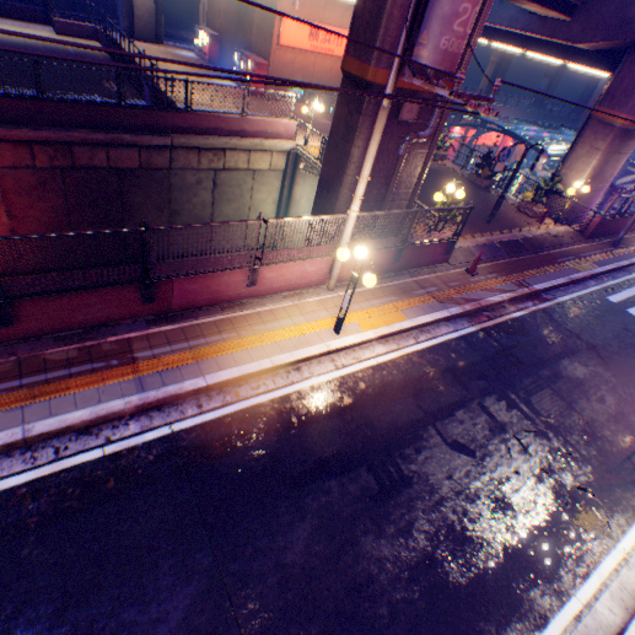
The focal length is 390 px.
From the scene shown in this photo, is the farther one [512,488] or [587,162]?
[587,162]

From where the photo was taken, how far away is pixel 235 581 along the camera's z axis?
5.45 m

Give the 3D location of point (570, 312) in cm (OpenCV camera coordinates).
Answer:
(843, -20, 1301)

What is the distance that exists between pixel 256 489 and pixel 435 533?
9.70 ft

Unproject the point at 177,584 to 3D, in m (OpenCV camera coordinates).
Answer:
(-1.79, 3.40, 5.29)

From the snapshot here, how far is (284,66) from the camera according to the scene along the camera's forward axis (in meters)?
24.2

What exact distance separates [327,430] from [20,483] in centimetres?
472

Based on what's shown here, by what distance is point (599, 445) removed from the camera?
8758mm

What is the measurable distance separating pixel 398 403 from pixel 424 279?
16.6ft

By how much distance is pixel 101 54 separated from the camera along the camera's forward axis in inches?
960

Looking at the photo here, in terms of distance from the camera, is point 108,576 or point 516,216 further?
point 516,216

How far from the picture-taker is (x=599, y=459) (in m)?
8.44

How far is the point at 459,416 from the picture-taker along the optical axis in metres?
8.48

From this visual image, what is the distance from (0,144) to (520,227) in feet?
66.9

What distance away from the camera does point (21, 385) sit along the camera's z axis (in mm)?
6610

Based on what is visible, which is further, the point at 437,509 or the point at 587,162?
the point at 587,162

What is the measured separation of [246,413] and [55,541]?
3.14 metres

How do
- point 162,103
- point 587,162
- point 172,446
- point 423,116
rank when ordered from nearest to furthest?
point 172,446, point 423,116, point 162,103, point 587,162

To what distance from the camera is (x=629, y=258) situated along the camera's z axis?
1764cm

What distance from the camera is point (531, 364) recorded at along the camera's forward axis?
1042cm

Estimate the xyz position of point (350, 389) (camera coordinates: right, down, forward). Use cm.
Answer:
(70, 150, 838)

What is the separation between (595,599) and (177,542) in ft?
20.9

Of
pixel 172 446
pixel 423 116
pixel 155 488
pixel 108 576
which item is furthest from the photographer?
pixel 423 116
